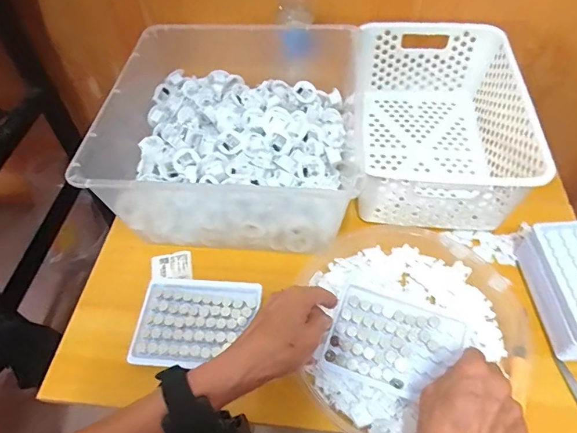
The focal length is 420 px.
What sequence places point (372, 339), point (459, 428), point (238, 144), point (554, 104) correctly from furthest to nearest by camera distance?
point (554, 104)
point (238, 144)
point (372, 339)
point (459, 428)

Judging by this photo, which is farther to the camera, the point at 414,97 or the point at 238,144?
the point at 414,97

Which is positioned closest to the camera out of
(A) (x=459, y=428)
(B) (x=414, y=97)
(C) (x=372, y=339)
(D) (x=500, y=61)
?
(A) (x=459, y=428)

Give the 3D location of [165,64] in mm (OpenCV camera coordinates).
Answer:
(-177, -220, 607)

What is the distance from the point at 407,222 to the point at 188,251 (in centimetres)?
27.9

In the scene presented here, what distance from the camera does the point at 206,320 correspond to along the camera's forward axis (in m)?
0.458

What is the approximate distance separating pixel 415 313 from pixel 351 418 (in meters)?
0.123

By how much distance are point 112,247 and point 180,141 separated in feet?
0.534

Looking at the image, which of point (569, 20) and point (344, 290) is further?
point (569, 20)

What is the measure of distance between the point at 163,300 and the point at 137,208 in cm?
11.2

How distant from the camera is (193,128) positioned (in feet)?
1.810

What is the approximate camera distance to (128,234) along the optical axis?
21.69 inches

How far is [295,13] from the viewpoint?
0.677m

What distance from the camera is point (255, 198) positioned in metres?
0.498

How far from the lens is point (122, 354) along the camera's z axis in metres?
0.461

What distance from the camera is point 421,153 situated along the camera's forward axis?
0.626 m

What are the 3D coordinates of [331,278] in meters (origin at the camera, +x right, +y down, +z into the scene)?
(0.050, 0.071, 0.489)

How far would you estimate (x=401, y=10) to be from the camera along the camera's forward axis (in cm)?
67.7

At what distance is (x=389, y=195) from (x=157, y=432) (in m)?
0.360

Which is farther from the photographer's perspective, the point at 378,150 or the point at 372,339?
the point at 378,150

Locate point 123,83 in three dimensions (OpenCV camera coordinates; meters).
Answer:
(-0.219, -0.178, 0.561)

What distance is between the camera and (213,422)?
32.8cm

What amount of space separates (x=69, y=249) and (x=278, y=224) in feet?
2.660
